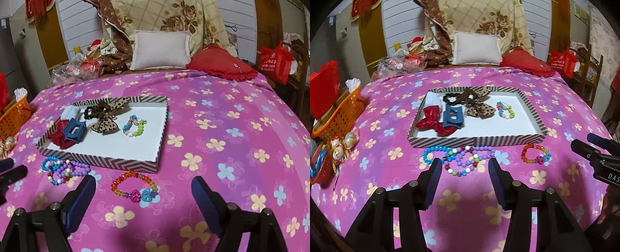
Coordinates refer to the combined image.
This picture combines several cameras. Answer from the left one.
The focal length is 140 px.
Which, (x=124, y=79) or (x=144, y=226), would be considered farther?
(x=124, y=79)

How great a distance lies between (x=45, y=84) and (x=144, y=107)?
5.253 ft

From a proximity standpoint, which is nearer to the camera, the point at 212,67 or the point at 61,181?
the point at 61,181

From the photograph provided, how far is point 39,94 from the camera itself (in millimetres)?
683

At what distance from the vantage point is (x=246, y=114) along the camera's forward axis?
359 millimetres

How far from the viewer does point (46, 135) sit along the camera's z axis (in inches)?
12.18

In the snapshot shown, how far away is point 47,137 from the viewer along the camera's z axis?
0.312 metres

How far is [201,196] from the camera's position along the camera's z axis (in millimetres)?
91

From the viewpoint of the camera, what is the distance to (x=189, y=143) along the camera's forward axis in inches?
11.43

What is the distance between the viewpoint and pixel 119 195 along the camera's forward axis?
0.205 m

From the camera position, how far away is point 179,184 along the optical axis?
21.7 cm

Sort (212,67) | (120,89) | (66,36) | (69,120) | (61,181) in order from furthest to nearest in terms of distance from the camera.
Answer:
(66,36), (212,67), (120,89), (69,120), (61,181)

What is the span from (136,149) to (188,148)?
108 millimetres

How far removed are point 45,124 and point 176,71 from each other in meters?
0.611

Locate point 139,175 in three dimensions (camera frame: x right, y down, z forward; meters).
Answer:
(-0.027, 0.085, 0.232)

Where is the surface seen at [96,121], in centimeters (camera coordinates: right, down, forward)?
(-17.1, -1.6, 38.3)

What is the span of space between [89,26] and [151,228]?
1.392 meters
